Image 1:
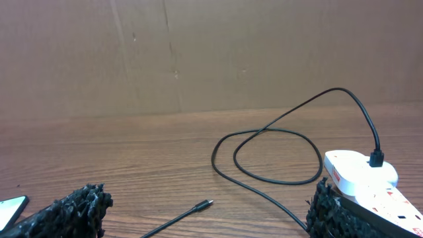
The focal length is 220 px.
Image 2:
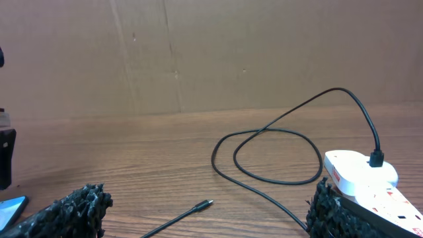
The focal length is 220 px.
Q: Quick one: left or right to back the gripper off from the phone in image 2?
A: right
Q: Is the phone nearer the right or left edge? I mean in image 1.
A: left
